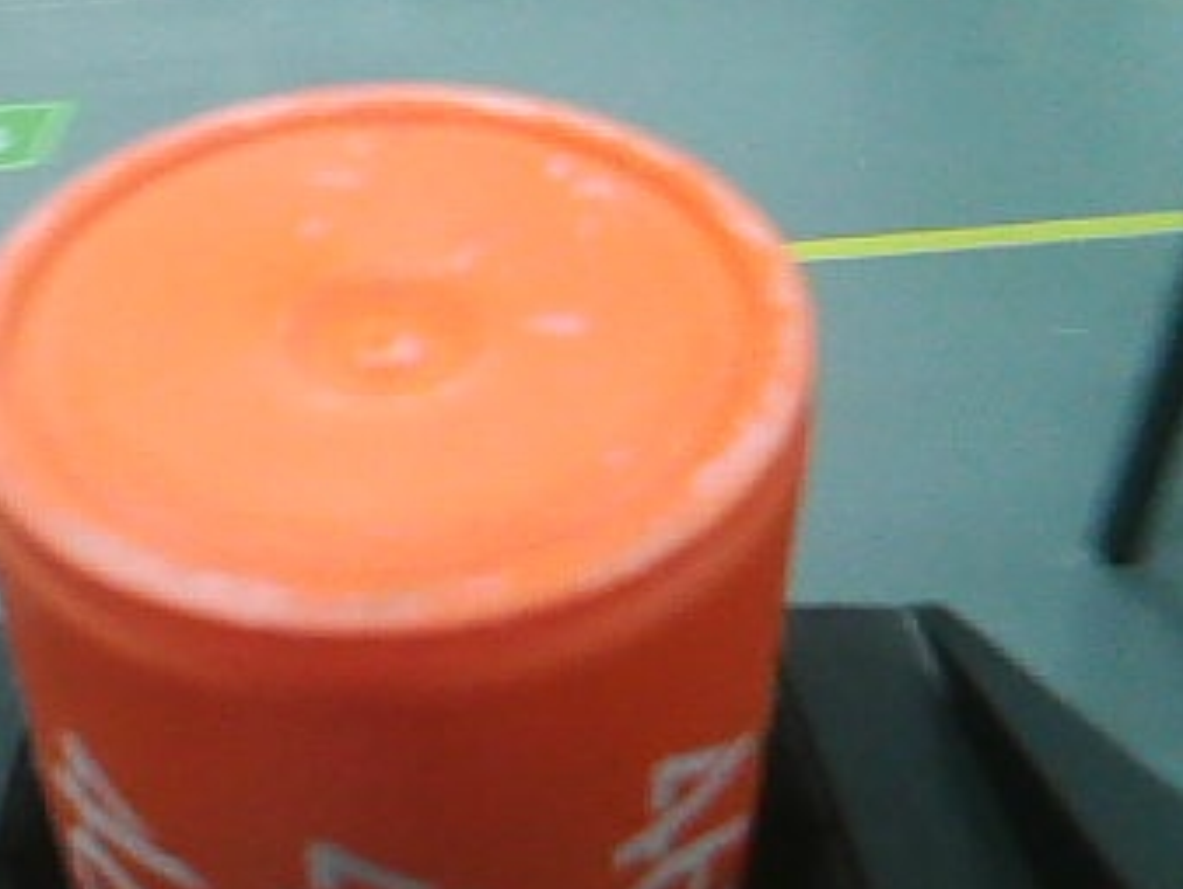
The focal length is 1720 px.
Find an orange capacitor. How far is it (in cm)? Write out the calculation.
Position in the image: (383, 526)
Edge pixels: (5, 617), (782, 617)
Size in pixels = 782 - 5 = 777 px
True size ~ 3.7 cm
Distance from the camera = focal length * true size / size in pixels = 1720 * 3.7 / 777 = 8.2 cm
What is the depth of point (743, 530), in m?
0.077
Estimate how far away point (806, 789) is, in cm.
9.1
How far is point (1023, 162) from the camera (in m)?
2.447
